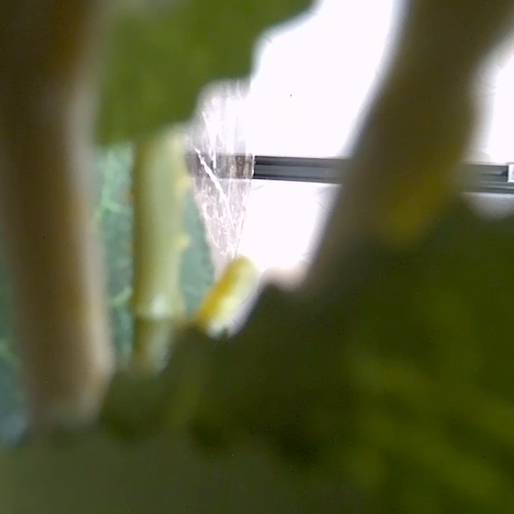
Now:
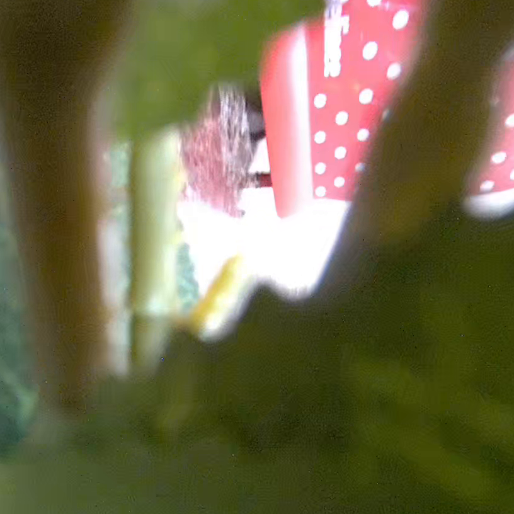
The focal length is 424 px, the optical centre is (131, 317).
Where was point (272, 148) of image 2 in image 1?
out of view
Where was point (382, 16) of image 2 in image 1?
out of view
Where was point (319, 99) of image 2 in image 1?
out of view
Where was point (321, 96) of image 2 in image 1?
out of view
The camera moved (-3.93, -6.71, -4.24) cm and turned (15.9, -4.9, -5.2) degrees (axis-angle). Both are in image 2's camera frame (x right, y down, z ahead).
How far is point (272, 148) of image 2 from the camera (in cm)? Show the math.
Match in image 1: out of view, so can't triangulate
Estimated depth: about 28.0 cm
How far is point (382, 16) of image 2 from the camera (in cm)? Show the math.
Match in image 1: out of view, so can't triangulate
Estimated depth: about 20.8 cm
